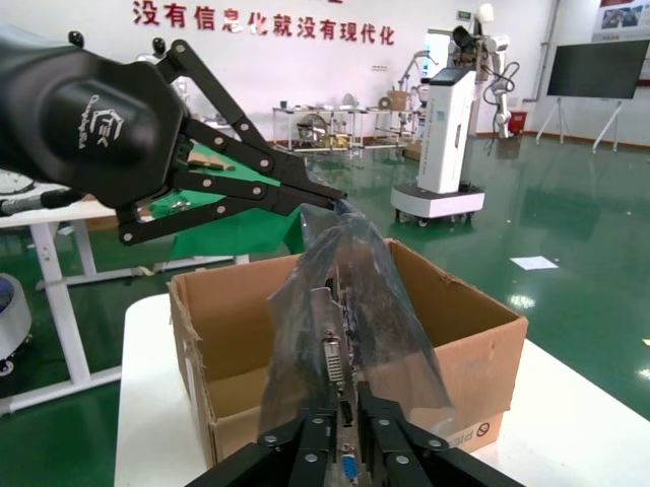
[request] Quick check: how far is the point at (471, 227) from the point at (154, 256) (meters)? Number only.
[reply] 2.37
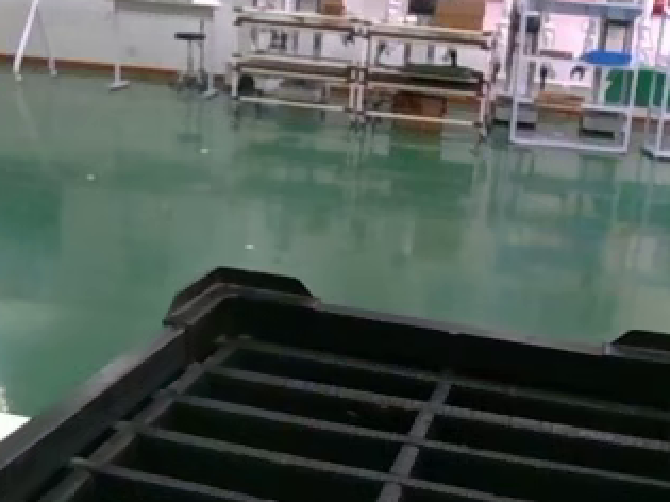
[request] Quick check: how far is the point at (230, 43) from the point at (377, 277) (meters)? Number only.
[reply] 4.02
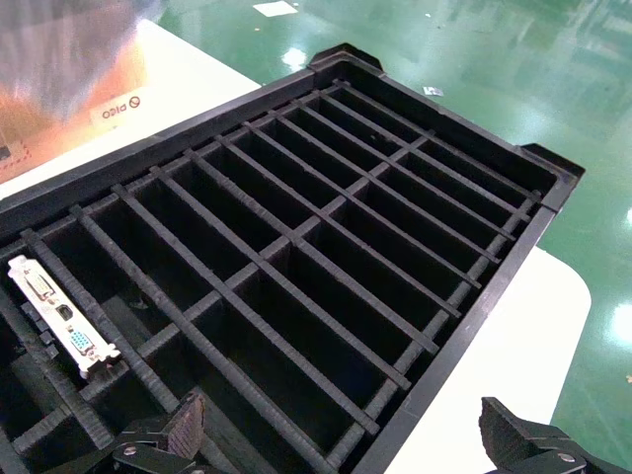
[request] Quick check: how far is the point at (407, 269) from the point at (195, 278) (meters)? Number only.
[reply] 0.19
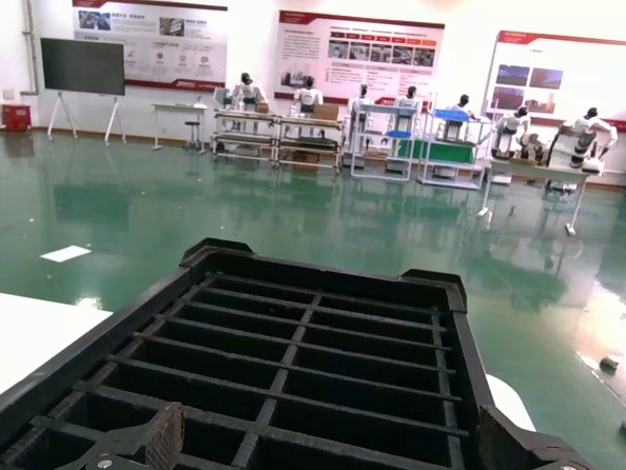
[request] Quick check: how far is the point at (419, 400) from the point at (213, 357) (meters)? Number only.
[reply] 0.18
